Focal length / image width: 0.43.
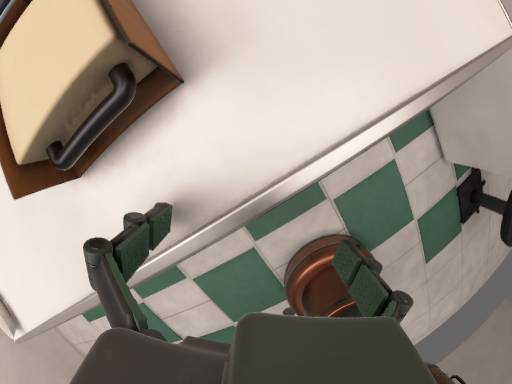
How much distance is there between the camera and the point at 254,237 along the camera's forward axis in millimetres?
1098

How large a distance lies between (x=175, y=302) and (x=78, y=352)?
2049 mm

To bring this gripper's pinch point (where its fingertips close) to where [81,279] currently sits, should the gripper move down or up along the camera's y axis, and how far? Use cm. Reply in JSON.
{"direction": "down", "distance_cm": 7.5}

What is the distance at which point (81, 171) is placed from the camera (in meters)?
0.160

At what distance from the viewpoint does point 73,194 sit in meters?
0.172

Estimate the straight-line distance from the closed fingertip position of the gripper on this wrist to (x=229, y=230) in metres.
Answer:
0.024

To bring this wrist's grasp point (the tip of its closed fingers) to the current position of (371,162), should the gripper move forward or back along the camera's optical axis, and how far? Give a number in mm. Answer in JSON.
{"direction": "forward", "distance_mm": 849}

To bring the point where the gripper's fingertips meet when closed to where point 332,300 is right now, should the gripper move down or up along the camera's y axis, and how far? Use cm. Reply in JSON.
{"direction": "down", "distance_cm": 38.3}

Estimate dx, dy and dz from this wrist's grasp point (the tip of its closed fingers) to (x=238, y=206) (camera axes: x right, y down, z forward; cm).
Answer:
(-1.4, -2.4, 0.3)

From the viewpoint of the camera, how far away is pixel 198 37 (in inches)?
5.57

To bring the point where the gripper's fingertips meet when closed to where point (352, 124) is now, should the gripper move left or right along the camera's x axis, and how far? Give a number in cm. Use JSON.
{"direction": "right", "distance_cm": 7.9}

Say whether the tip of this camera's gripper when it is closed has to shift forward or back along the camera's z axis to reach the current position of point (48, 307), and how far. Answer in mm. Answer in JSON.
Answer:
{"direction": "forward", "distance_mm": 51}

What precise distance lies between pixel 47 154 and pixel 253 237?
3.382 feet

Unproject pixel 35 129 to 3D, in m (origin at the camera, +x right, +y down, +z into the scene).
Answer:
(-0.145, -0.041, 0.086)

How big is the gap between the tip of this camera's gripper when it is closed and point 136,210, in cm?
11.0

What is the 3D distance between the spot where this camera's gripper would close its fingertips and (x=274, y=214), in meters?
0.908

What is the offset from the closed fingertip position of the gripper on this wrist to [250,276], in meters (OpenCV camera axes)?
(-0.031, 0.438, 0.989)

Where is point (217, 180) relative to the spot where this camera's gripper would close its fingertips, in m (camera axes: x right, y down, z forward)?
(-0.031, -0.045, 0.002)

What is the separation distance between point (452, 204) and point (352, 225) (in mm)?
850

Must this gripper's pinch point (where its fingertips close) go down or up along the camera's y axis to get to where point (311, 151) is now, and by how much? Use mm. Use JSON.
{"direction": "up", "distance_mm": 68}
